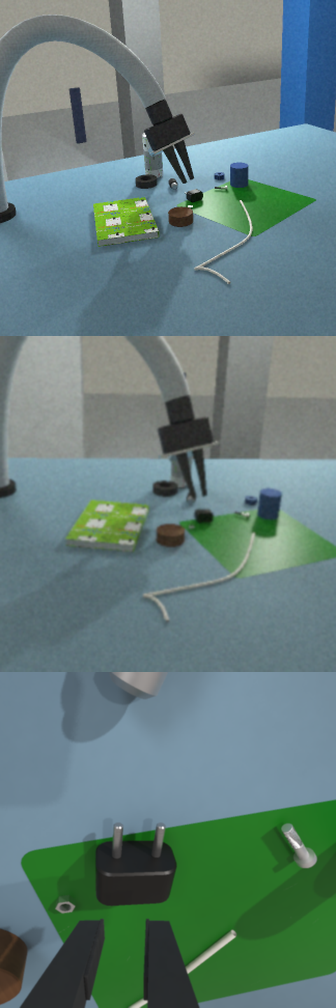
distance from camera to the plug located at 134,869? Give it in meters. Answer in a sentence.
The z-distance from the camera to the plug located at 134,869 is 0.131 metres.
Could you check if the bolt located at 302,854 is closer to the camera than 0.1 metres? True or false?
false
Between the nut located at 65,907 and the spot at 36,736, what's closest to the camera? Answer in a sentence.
Checking the nut located at 65,907 against the spot at 36,736, the one with less depth is the spot at 36,736.
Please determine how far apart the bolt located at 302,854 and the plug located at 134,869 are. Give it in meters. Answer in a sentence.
Measured in 3D, the distance from the bolt located at 302,854 to the plug located at 134,869 is 0.099 metres.
